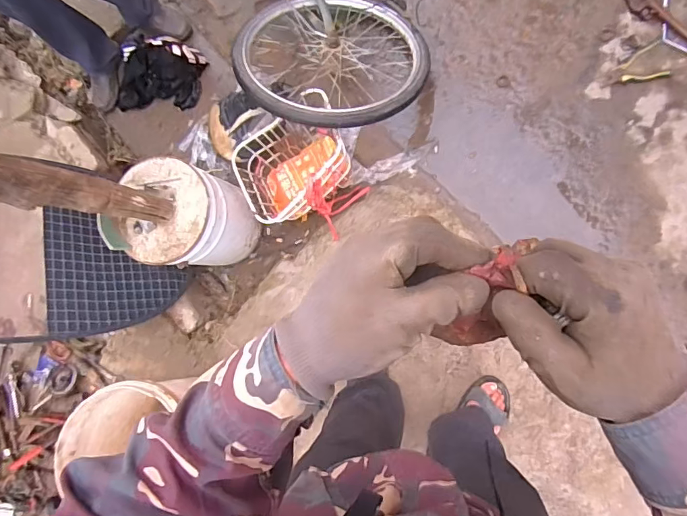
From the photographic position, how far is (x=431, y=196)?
1.430 meters

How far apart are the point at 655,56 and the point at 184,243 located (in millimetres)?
1424

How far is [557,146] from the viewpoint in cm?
137.2

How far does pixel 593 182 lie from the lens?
1359 millimetres

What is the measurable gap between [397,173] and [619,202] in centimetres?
64.8

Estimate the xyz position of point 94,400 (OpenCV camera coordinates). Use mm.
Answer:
(-564, 325, 1075)

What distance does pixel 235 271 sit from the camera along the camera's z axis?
1577mm

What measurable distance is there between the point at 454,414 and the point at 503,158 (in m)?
0.766

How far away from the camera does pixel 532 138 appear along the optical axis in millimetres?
1398

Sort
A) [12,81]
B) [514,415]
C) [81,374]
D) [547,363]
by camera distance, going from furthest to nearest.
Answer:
[12,81]
[81,374]
[514,415]
[547,363]

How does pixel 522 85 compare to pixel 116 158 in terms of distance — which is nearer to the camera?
pixel 522 85

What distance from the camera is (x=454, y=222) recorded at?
4.641 feet

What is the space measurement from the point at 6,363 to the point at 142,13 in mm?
1200

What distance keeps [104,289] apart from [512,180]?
1.226 meters

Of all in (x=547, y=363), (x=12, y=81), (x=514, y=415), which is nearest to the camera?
(x=547, y=363)

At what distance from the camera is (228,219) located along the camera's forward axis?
1.328 metres

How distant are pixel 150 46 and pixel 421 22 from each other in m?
0.880

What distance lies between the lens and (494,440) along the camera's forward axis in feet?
3.771

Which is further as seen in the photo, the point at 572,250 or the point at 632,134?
the point at 632,134

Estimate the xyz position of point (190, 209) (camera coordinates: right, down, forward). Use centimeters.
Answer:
(-39.3, -12.5, 121.9)

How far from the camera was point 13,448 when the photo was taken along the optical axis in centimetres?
137.8

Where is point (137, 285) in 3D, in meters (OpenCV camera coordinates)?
(-0.606, 0.082, 1.397)
